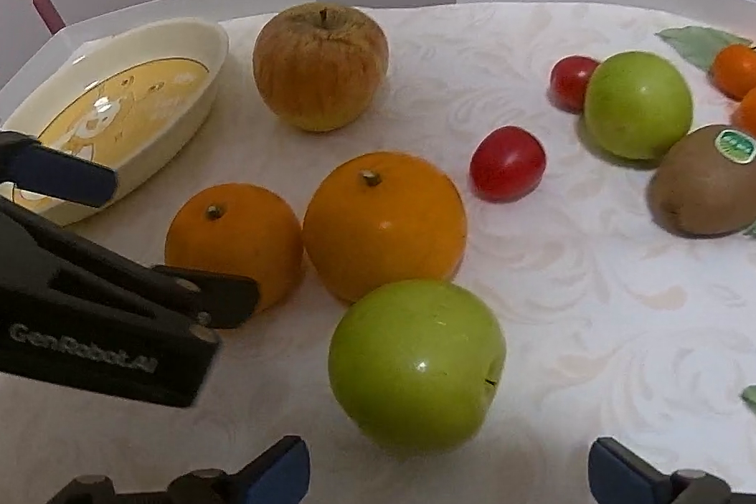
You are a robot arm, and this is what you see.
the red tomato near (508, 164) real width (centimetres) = 4
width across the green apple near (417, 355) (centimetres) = 5
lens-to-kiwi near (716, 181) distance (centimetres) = 20
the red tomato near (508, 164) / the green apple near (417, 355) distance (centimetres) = 11
